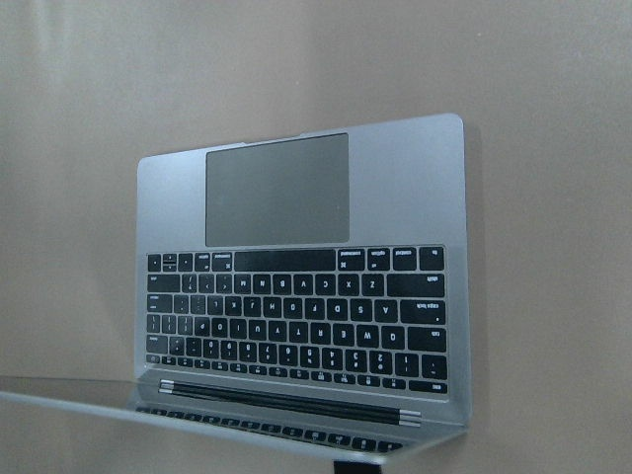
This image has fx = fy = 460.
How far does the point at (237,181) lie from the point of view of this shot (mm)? 394
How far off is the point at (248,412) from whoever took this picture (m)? 0.364
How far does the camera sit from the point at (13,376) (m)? 0.517
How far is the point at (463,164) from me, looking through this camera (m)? 0.315
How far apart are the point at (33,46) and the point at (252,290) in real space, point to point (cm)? 41.9
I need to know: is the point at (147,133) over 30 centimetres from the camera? Yep.
